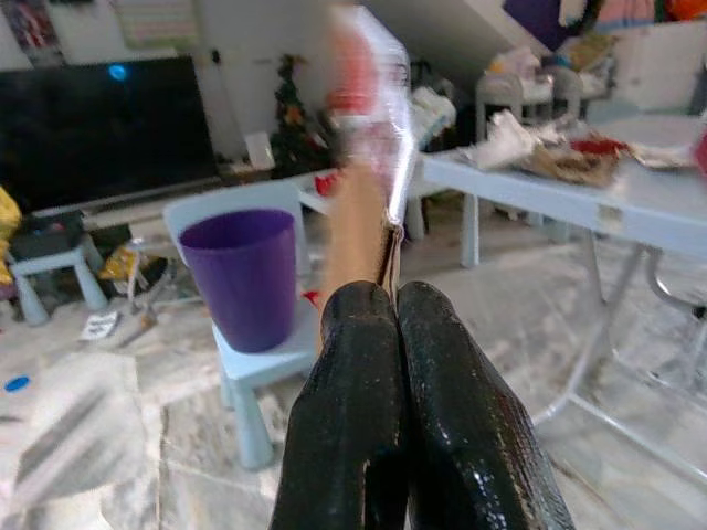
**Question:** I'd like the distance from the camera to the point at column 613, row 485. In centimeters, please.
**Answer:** 101.2 cm from the camera.

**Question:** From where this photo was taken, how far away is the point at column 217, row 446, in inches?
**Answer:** About 47.7 in.

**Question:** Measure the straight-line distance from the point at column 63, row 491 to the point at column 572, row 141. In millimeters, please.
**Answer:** Around 1422 mm.

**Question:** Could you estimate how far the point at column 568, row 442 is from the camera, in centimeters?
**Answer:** The point at column 568, row 442 sits about 112.9 cm away.

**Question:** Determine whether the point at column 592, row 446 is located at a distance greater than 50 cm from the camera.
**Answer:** yes

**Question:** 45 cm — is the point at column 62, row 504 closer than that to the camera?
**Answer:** no

